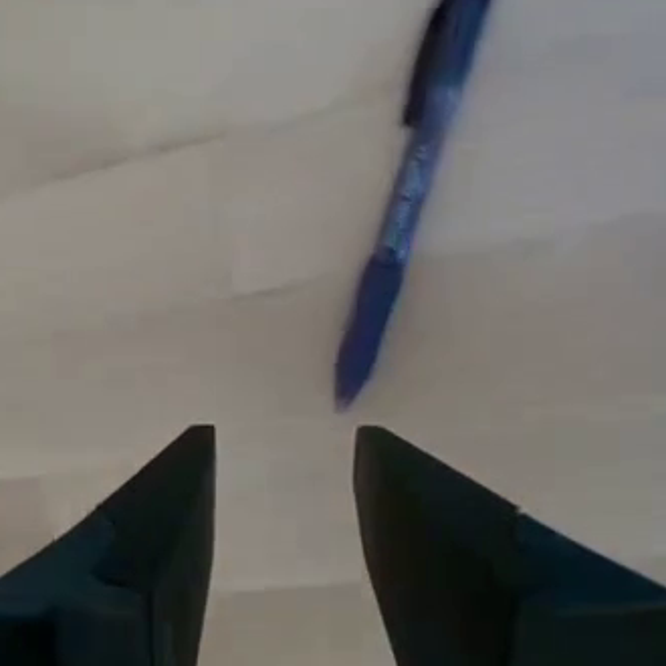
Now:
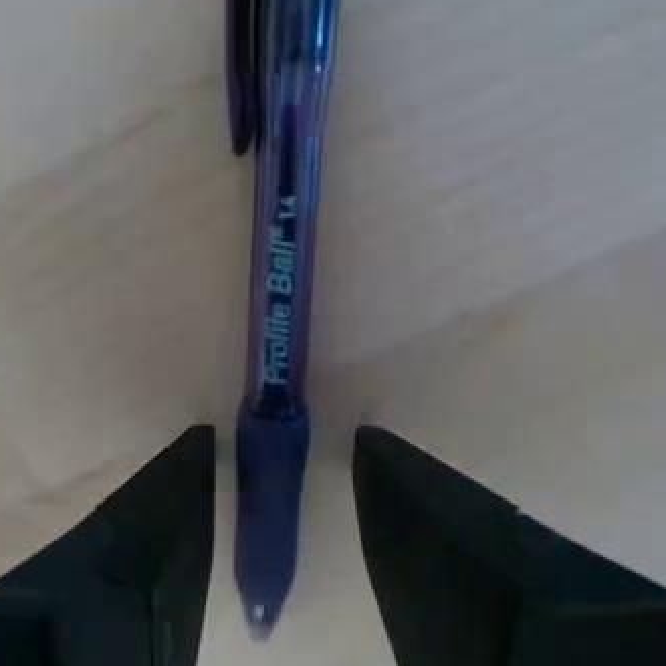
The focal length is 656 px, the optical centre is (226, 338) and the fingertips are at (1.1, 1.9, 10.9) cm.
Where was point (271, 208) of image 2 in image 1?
[413, 151]
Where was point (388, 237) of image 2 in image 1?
[477, 183]
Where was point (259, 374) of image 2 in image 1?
[384, 240]
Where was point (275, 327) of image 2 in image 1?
[401, 214]
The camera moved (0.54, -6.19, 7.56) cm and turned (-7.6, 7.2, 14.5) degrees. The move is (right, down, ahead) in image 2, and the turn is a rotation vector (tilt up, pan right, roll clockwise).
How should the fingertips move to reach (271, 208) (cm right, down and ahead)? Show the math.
Match in image 1: (413, 151)
Lens distortion: small
Without the rotation = (413, 151) rotated by (7.6, -7.2, -14.5) degrees = (270, 27)
Shift in y = 27 - 208 = -181 px
Pixels from centre = 27 - 338 = -311 px
Depth = (focal length * move down - pixels from centre * move ahead) / shift = (656 * (-6.19) - (-311) * 7.56) / (-181) = (-4060.64 - (-2351.16)) / (-181) = -1709.48 / (-181) = 9.4 cm
Right of the camera = (x - centre x) * depth / focal length = (271 - 226) * 9.4 / 656 = 0.6 cm
Down from the camera = (y - centre y) * depth / focal length = (208 - 338) * 9.4 / 656 = -1.9 cm
From the fingertips = (right, down, depth) - fingertips = (0.6, -1.9, 9.4) - (1.1, 1.9, 10.9) = (-0.5, -3.8, -1.5) cm
Would closing now pinch that exact spot? no
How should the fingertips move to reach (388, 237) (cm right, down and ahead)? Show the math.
Match in image 1: (477, 183)
Lens distortion: small
Without the rotation = (477, 183) rotated by (7.6, -7.2, -14.5) degrees = (339, 46)
Shift in y = 46 - 237 = -191 px
Pixels from centre = 46 - 338 = -292 px
Depth = (focal length * move down - pixels from centre * move ahead) / shift = (656 * (-6.19) - (-292) * 7.56) / (-191) = (-4060.64 - (-2207.52)) / (-191) = -1853.12 / (-191) = 9.7 cm
Right of the camera = (x - centre x) * depth / focal length = (388 - 226) * 9.7 / 656 = 2.4 cm
Down from the camera = (y - centre y) * depth / focal length = (237 - 338) * 9.7 / 656 = -1.5 cm
From the fingertips = (right, down, depth) - fingertips = (2.4, -1.5, 9.7) - (1.1, 1.9, 10.9) = (1.3, -3.4, -1.2) cm
Would closing now pinch that exact spot? no
